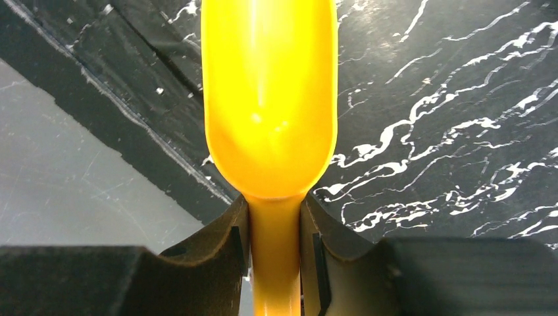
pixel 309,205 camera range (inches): 4.6
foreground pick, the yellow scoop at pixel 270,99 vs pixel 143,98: yellow scoop at pixel 270,99
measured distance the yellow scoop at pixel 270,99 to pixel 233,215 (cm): 6.3
